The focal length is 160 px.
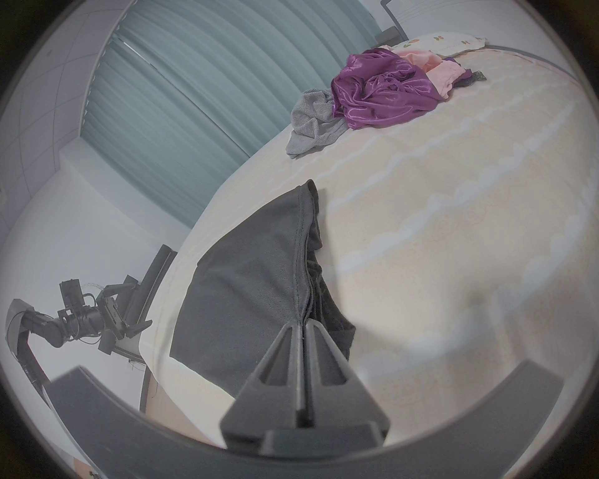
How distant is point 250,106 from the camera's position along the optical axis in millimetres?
1155

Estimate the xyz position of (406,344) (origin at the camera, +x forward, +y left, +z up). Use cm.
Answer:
(6.9, -5.9, -5.7)

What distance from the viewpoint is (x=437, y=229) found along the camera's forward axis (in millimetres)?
90

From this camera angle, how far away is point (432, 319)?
0.067 meters

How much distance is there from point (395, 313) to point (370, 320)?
16 millimetres

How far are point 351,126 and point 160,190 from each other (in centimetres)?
249.8

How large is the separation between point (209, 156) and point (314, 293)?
193.0cm

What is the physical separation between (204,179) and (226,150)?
481 mm

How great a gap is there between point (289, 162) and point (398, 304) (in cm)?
38.5

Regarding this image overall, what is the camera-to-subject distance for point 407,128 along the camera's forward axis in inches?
6.55

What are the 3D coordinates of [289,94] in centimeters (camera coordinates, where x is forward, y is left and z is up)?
(109.1, 8.5, 124.5)

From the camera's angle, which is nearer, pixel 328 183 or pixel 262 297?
pixel 262 297

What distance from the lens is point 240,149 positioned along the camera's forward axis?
1.449m

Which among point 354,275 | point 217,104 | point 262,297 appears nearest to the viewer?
point 354,275

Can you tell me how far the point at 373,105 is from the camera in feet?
0.622

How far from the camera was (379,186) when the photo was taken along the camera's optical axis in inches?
5.77

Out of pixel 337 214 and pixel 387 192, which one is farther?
pixel 337 214

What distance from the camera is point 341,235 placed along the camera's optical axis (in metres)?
0.146

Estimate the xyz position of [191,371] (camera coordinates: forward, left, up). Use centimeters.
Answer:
(16.0, 15.0, -18.3)

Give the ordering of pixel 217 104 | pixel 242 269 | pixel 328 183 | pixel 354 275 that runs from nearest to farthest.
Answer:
1. pixel 354 275
2. pixel 242 269
3. pixel 328 183
4. pixel 217 104

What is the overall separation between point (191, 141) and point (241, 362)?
1989 millimetres

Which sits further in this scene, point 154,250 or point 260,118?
point 154,250

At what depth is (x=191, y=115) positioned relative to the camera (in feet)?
3.743
